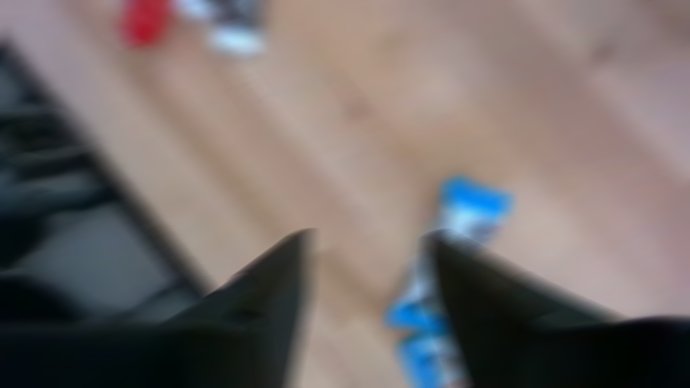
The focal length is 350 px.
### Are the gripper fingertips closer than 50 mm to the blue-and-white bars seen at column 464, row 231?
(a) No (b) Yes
a

